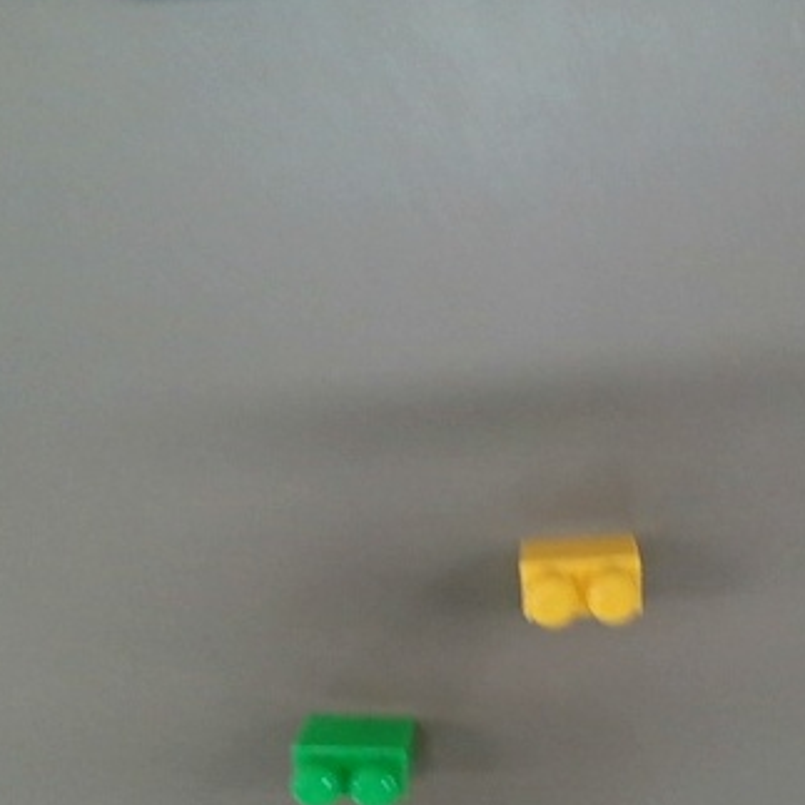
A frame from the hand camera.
the block at [576, 579] est. width (inches): 2.4
the block at [576, 579] distance to camera (inches): 19.9
